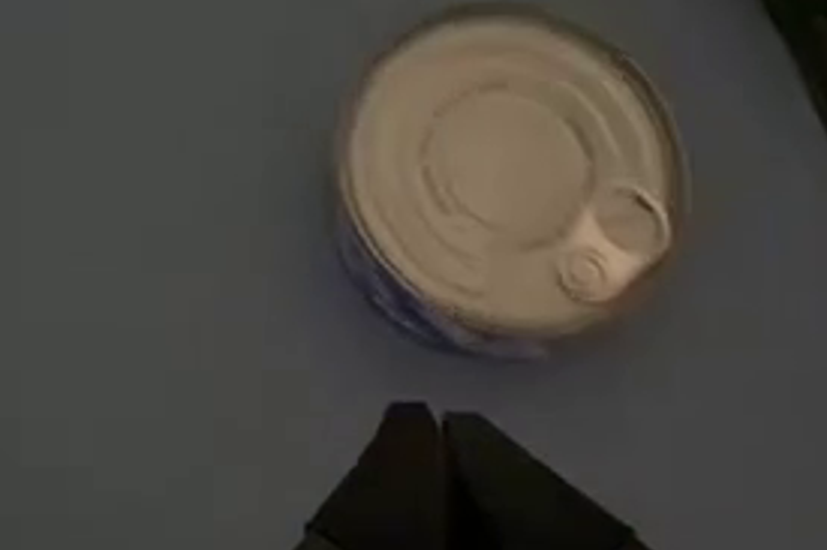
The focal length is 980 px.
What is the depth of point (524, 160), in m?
0.234
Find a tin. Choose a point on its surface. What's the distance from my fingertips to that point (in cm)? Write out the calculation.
Where the fingertips would meet: at (453, 466), depth ~ 11.0 cm
Tin: at (515, 178), depth ~ 23.3 cm
Forward = object depth - fingertip depth = 23.3 - 11.0 = 12.3 cm
Right of the fingertips ~ 2.6 cm
Down from the fingertips ~ -4.7 cm
Total distance = sqrt(forward**2 + right**2 + down**2) = sqrt(12.3**2 + 2.6**2 + (-4.7)**2) = 13.4 cm
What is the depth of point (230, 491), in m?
0.232
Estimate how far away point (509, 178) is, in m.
0.232
